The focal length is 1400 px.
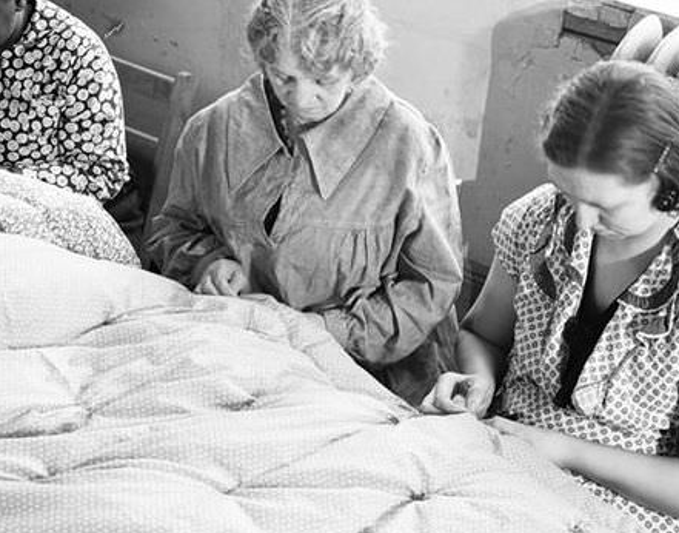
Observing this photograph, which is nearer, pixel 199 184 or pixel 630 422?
pixel 630 422

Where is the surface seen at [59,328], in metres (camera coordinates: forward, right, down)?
(2.20, -0.44, 0.10)

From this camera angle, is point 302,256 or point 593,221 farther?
point 302,256

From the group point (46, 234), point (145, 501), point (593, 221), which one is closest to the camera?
point (145, 501)

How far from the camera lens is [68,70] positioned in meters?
3.09

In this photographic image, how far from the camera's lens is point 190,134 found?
2.67 metres

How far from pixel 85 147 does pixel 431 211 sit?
0.91 meters

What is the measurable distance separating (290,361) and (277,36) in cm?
55

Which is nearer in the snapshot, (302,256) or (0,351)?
(0,351)

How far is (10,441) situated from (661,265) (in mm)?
1006

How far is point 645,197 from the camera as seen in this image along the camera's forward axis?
80.3 inches

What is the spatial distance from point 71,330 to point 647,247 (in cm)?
91

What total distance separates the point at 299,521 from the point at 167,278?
0.91 meters

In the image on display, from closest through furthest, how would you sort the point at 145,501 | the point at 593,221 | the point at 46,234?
the point at 145,501 < the point at 593,221 < the point at 46,234

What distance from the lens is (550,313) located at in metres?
2.36

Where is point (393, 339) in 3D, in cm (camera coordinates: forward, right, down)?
(257, 10, 13)

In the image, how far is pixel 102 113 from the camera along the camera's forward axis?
3.12 m

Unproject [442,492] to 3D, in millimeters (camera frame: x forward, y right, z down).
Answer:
(1959, 143, 314)

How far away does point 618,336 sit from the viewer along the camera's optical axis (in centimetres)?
221

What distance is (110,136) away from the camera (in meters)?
3.12

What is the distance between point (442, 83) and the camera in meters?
3.67

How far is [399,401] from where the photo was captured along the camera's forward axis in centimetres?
226

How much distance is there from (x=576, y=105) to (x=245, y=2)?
2.14 meters
